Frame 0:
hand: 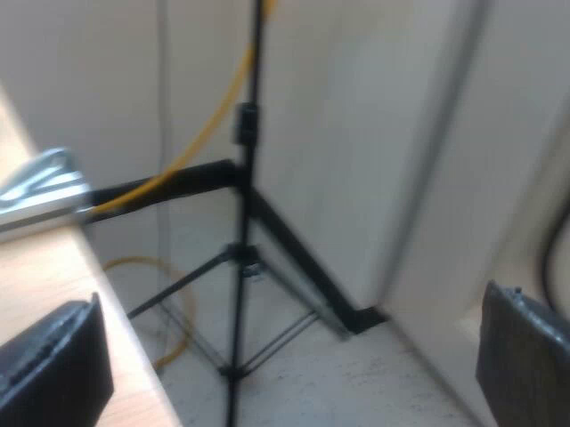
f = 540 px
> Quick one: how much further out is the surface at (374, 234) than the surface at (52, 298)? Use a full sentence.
The depth gap between the surface at (52, 298) and the farther surface at (374, 234) is 26.5 inches.
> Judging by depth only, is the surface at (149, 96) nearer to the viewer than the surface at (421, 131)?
No.
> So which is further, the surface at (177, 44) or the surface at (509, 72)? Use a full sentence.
Given the surface at (177, 44) and the surface at (509, 72), the farther one from the lens is the surface at (177, 44).
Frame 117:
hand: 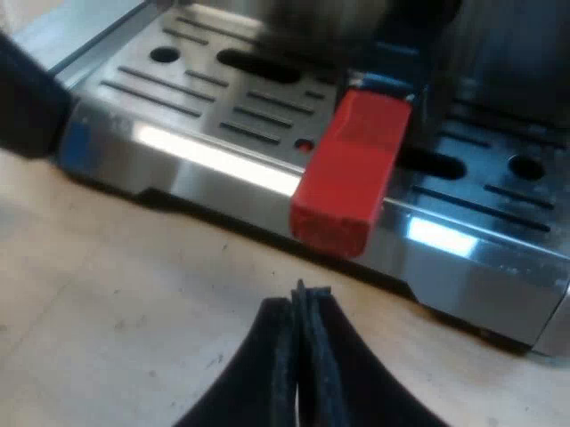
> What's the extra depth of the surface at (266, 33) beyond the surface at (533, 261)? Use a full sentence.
Relative to the camera, the surface at (266, 33) is deeper than the surface at (533, 261) by 4.5 inches.
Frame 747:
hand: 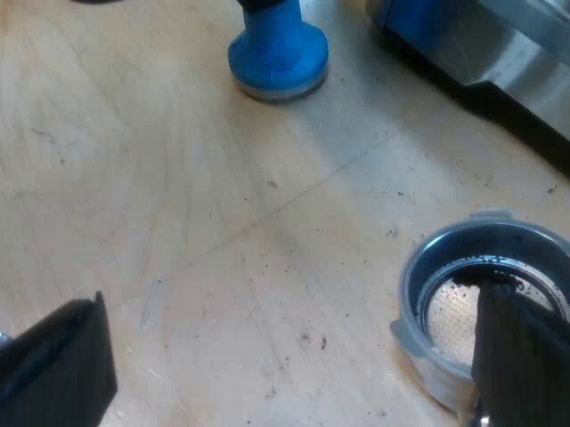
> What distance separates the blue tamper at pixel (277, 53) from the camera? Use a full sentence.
The camera sees the blue tamper at pixel (277, 53) at a depth of 10.1 inches.
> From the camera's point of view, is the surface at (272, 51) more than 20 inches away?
No.
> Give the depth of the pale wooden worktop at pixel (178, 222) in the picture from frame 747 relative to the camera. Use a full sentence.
In camera coordinates, the pale wooden worktop at pixel (178, 222) in the picture from frame 747 has a depth of 9.2 inches.
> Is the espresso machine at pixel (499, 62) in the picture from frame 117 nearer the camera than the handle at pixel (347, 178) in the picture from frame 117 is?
No.
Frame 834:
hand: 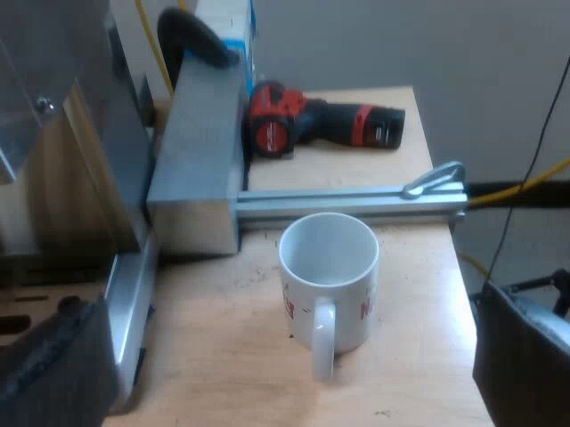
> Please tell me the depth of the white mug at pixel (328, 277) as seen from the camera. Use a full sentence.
The camera depth at the white mug at pixel (328, 277) is 19.6 inches.
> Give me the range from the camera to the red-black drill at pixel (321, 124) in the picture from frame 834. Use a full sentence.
Relative to the camera, the red-black drill at pixel (321, 124) in the picture from frame 834 sits at a depth of 26.1 inches.
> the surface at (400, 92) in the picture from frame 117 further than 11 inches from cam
No.
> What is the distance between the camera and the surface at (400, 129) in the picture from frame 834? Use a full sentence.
The surface at (400, 129) in the picture from frame 834 has a depth from the camera of 25.3 inches.
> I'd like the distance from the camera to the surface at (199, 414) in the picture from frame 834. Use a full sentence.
The surface at (199, 414) in the picture from frame 834 appears at a camera distance of 17.4 inches.
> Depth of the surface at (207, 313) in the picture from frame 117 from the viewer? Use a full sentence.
Looking through the camera, the surface at (207, 313) in the picture from frame 117 is about 11.1 inches away.
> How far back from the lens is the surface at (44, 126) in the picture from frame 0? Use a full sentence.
The surface at (44, 126) in the picture from frame 0 has a depth from the camera of 48.1 inches.
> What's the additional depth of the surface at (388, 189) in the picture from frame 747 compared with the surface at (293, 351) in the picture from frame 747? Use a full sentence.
The offset in depth of the surface at (388, 189) in the picture from frame 747 relative to the surface at (293, 351) in the picture from frame 747 is 1.5 inches.
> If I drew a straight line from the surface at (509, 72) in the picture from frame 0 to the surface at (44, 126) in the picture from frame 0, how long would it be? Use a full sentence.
The distance from the surface at (509, 72) in the picture from frame 0 to the surface at (44, 126) in the picture from frame 0 is 38.3 inches.
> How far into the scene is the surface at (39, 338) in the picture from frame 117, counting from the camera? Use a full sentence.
The estimated depth of the surface at (39, 338) in the picture from frame 117 from the camera is 10.7 inches.
